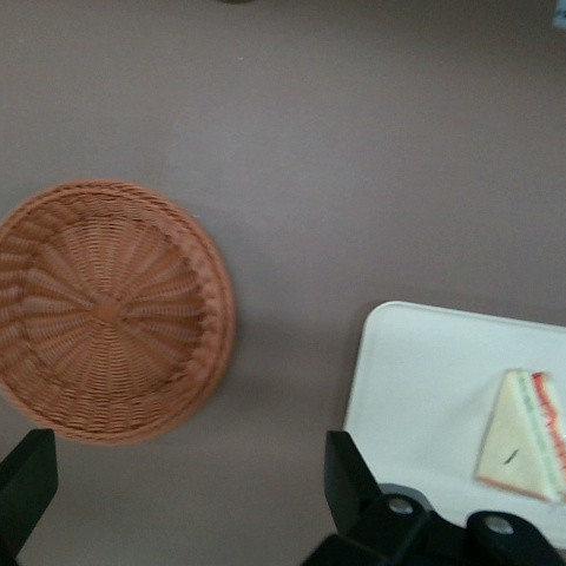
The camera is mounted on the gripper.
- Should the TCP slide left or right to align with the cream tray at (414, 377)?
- Right.
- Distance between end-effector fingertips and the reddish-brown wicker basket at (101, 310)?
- Around 15.6 inches.
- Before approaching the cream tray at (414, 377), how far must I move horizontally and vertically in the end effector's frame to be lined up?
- 9.2 inches to the right; 4.5 inches down.
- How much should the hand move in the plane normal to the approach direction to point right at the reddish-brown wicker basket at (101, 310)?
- 5.2 inches to the left; 1.4 inches down.
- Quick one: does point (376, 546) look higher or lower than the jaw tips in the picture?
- Lower.
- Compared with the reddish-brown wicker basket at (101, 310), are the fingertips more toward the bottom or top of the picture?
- Bottom.
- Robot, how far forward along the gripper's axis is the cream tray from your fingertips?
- Around 14.2 inches.
